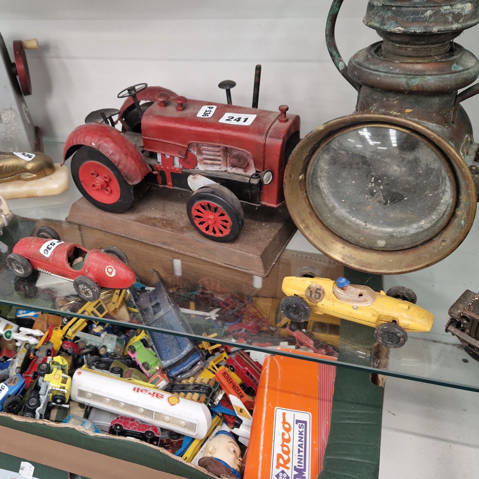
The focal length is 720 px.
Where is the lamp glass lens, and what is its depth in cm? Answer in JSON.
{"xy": [380, 188], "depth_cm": 66.9}
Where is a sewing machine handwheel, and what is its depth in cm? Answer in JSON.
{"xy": [22, 68], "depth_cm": 88.8}
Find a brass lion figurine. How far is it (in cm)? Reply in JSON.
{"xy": [2, 164], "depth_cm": 90.5}
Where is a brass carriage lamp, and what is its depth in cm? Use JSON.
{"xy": [402, 134], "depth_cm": 62.6}
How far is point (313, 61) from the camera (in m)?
0.821
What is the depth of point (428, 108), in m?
0.617
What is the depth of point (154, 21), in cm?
87.0
